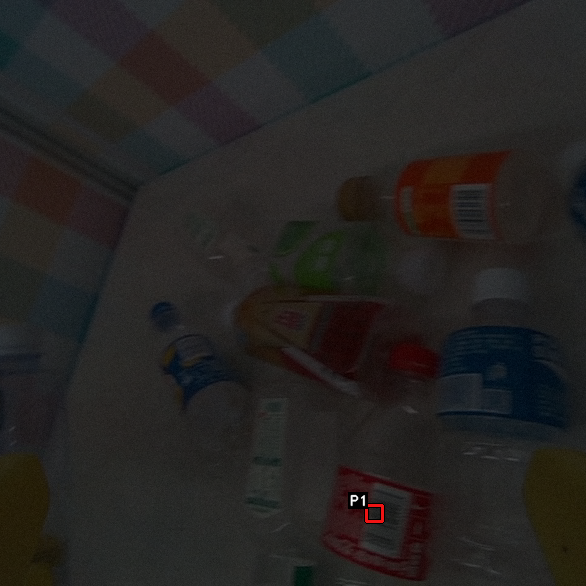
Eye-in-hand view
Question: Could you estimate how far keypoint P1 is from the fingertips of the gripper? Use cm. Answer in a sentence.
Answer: The gap from the gripper tips to keypoint P1 is around 18.8 cm.

